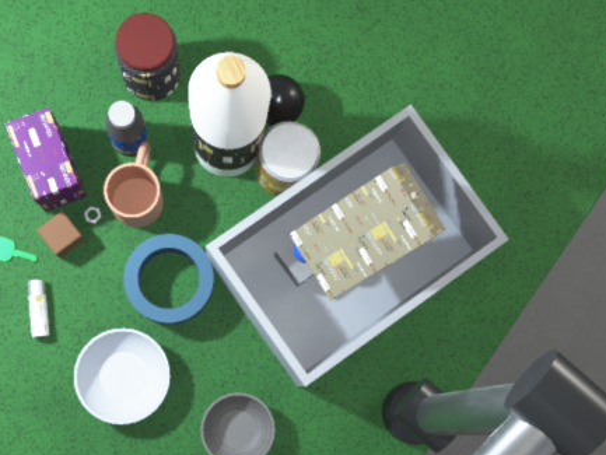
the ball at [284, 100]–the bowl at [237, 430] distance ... 0.42 meters
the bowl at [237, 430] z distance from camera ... 1.26 meters
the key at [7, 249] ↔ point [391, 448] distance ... 0.55 meters
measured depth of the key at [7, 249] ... 1.27 meters
